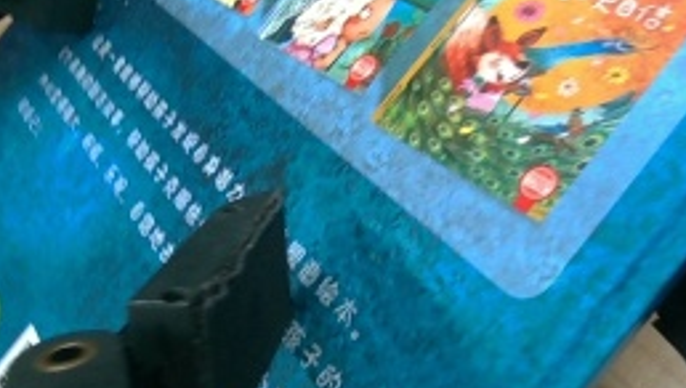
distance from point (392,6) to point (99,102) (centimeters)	10.4
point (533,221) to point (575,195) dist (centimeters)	0.7
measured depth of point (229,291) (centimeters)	7.3
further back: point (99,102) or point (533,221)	point (99,102)
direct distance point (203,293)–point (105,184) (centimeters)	10.5
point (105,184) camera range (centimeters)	16.4
